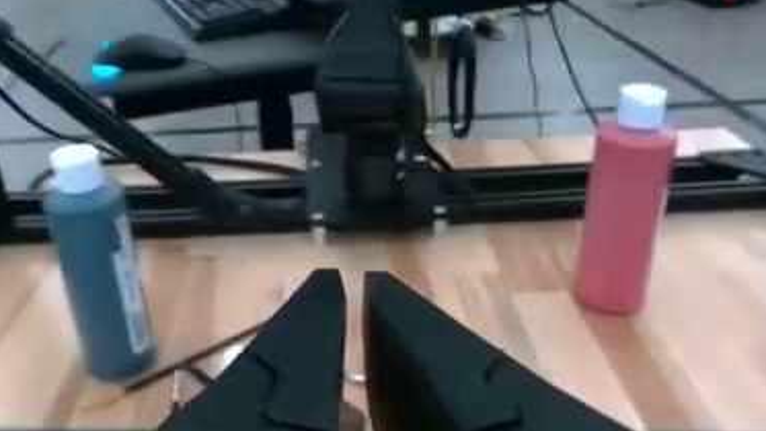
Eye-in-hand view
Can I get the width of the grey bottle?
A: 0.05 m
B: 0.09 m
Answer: A
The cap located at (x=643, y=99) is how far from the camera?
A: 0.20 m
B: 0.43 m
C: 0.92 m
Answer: B
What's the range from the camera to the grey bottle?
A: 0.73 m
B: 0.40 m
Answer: B
